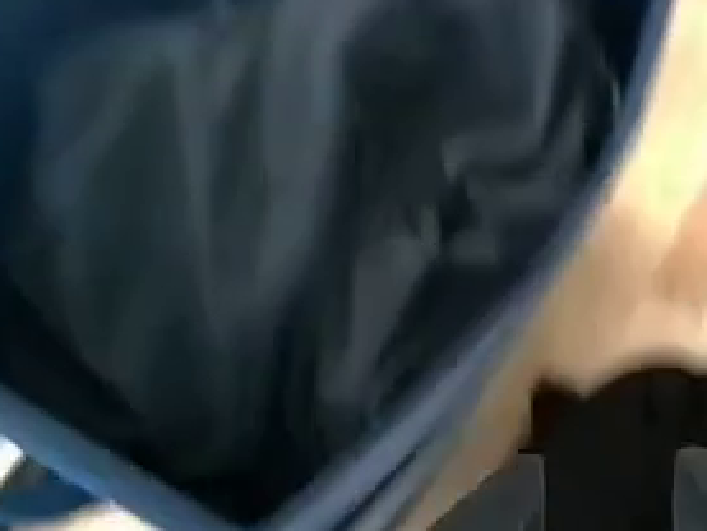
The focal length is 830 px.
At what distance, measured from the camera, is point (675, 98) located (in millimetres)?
649

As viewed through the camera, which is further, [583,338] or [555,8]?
[583,338]

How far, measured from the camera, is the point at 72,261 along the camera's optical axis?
447 mm

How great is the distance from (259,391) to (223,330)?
34mm

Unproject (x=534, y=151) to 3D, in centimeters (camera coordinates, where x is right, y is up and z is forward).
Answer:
(8.6, 5.4, 38.9)

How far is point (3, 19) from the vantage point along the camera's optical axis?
0.443m

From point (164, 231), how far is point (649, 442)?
0.284m

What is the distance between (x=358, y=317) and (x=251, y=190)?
0.080 metres

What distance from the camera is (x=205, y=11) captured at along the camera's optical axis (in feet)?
1.568

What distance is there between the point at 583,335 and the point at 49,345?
1.069ft

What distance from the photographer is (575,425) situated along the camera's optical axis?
1.541 ft

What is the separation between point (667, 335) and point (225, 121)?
0.323 m

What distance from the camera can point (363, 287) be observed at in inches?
15.62

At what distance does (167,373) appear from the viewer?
436 millimetres

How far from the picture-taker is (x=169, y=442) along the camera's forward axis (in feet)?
1.436

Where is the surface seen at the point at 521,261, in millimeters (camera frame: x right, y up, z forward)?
(78, 2, 377)

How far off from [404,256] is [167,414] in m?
0.148

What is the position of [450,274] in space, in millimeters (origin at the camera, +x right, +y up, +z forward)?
(46, -4, 388)

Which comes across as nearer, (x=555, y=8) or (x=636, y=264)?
(x=555, y=8)

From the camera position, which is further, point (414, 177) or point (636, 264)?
point (636, 264)

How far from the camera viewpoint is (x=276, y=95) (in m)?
0.417
